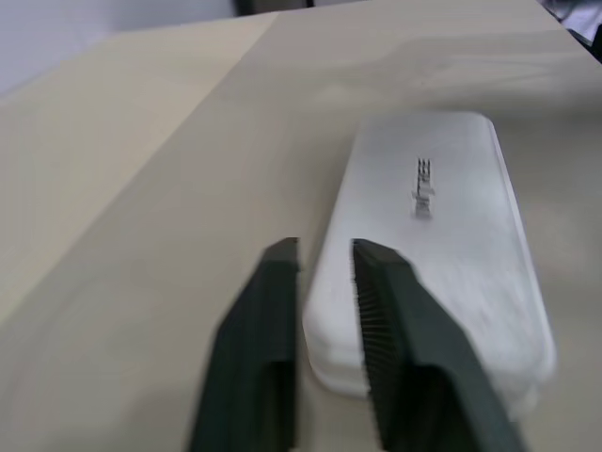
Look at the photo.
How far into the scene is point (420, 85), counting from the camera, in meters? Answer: 0.375 m
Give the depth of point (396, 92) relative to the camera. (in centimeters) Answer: 37.1 cm
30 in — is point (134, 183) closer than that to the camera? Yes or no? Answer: Yes
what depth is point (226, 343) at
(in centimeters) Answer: 6.6 cm
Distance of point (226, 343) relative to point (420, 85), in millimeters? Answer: 375 mm
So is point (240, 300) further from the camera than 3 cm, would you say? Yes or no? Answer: Yes
